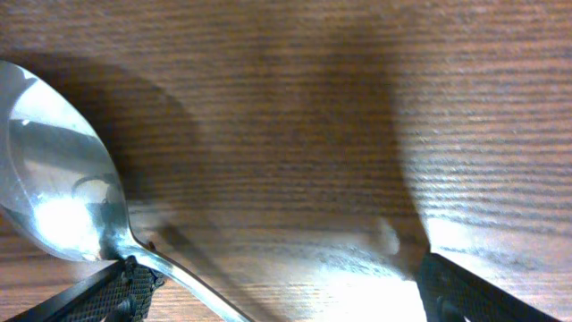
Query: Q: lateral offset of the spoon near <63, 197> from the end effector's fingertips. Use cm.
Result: Around 6.2cm to the left.
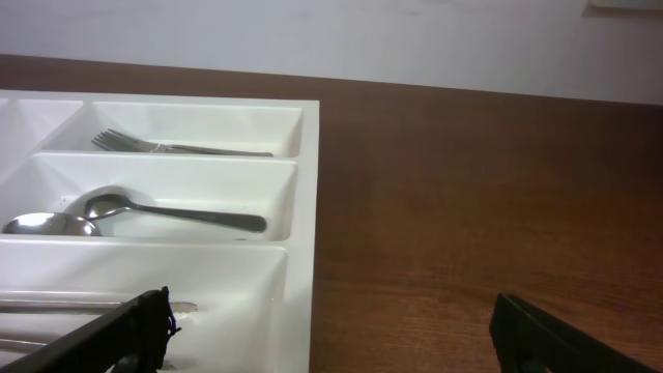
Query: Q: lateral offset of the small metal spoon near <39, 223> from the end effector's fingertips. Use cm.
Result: Around 22.6cm to the left.
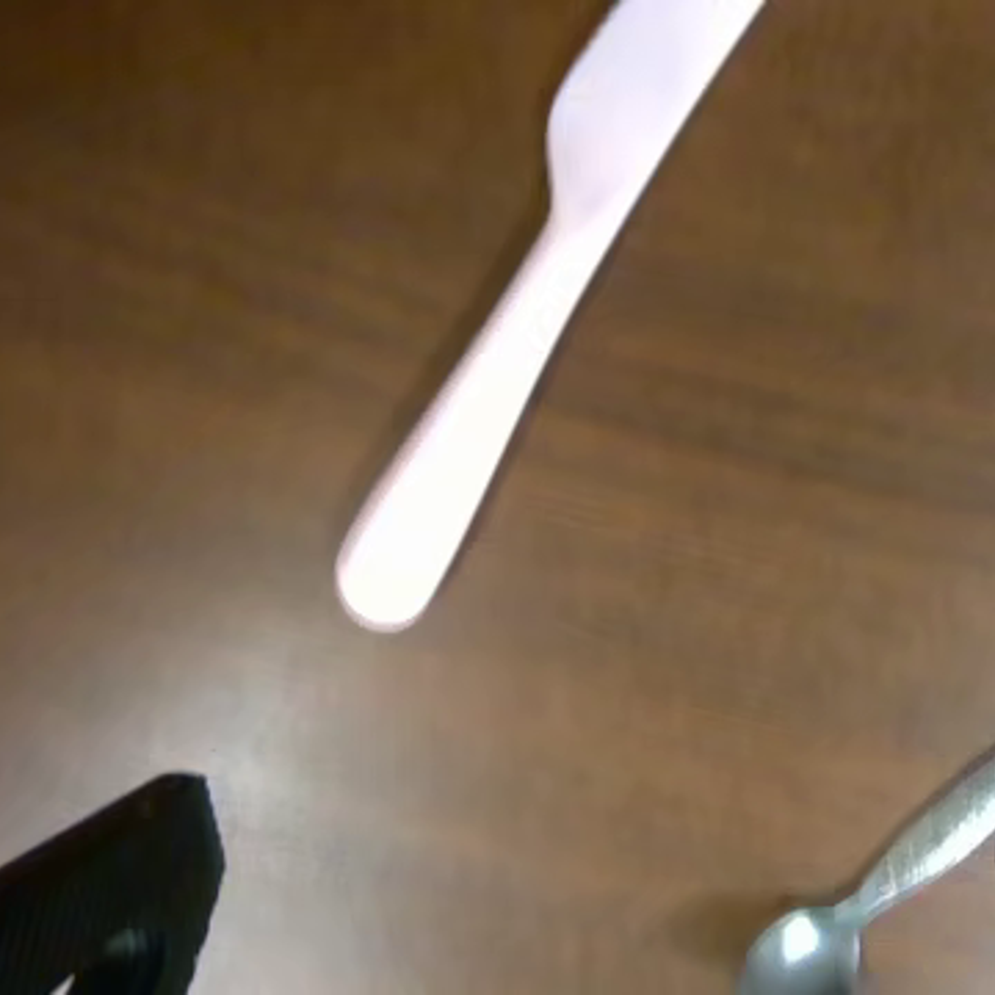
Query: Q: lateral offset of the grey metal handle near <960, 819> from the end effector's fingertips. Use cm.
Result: Around 7.5cm to the right.
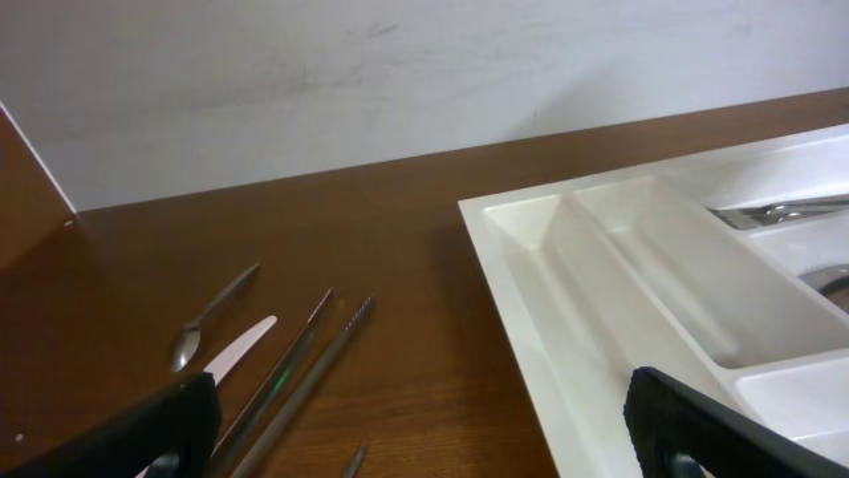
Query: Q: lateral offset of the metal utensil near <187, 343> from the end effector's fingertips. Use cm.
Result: Around 20.4cm to the left.
